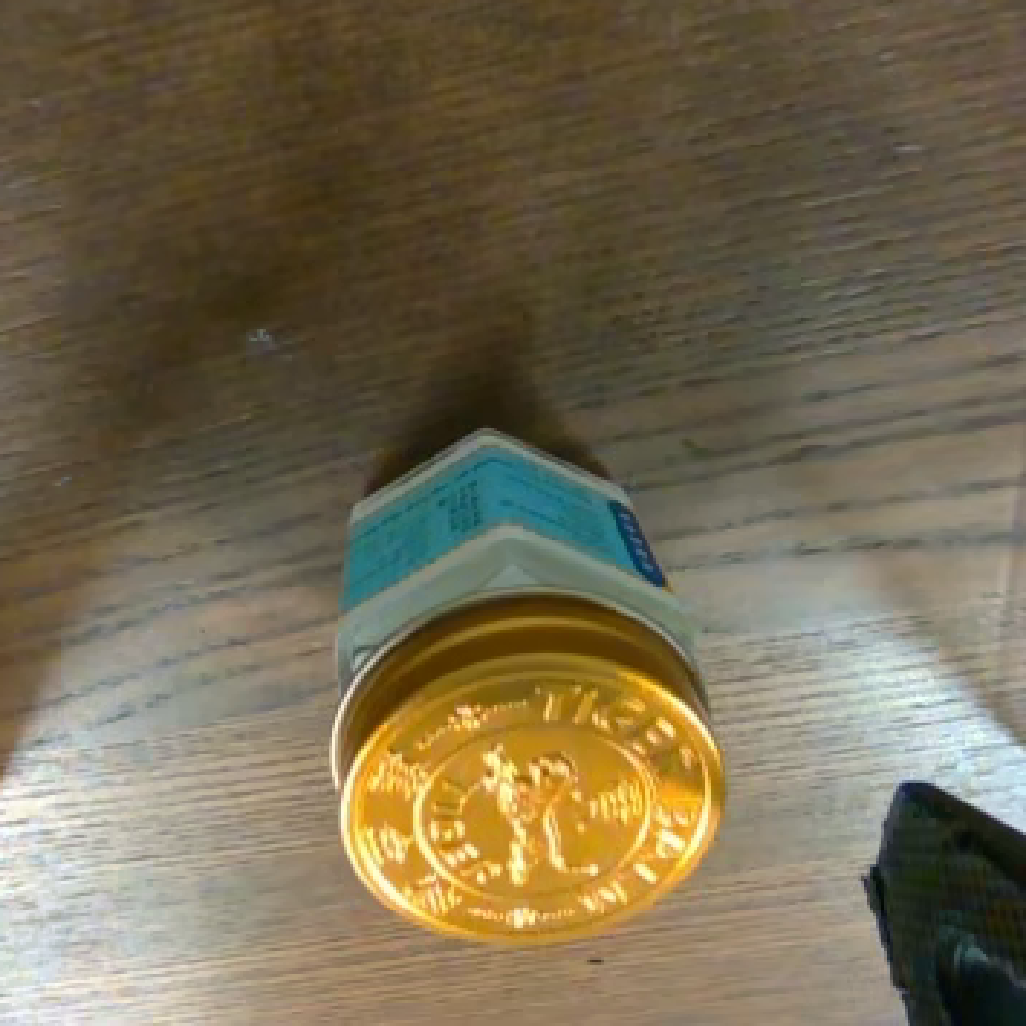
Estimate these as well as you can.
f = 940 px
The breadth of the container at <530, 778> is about 0.04 m.
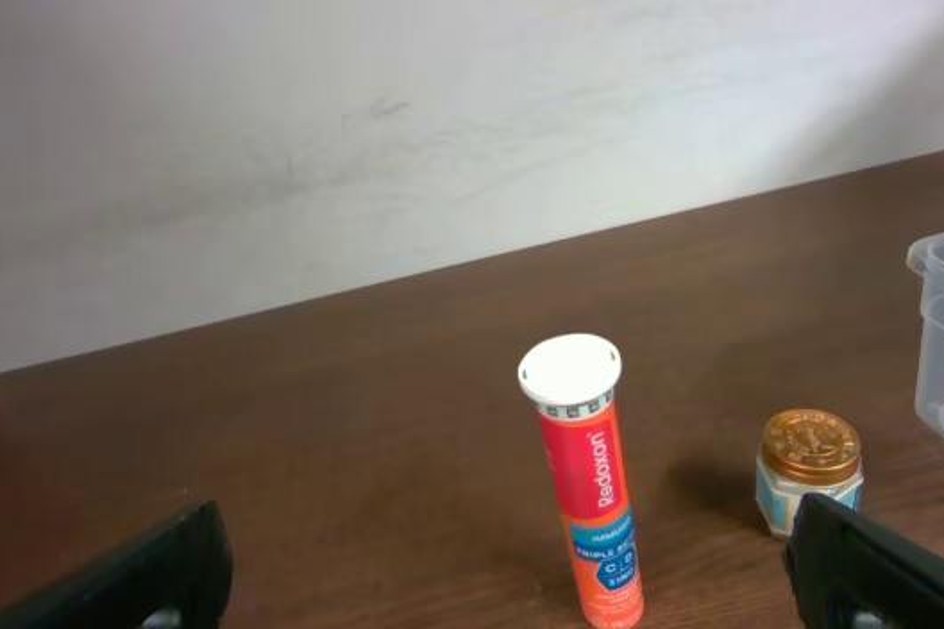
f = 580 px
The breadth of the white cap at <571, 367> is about 0.03 m.
